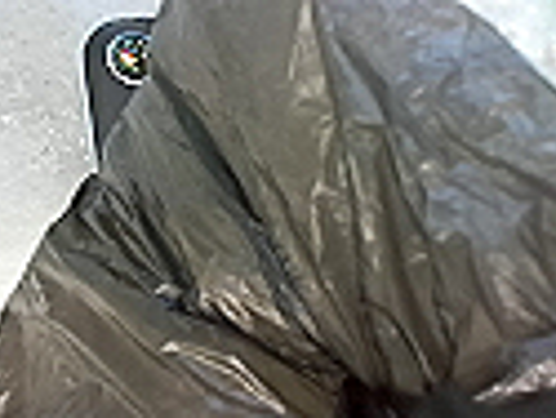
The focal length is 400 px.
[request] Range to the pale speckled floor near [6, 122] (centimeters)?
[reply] Somewhere near 67.4 centimeters.
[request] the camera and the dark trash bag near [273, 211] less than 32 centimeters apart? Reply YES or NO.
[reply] YES.
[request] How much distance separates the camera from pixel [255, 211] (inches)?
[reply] 5.6 inches or so.
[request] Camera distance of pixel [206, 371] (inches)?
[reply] Looks like 5.3 inches.
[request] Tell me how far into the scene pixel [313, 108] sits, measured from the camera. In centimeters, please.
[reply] That's 13.7 centimeters.
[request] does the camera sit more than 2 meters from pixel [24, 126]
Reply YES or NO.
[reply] NO.
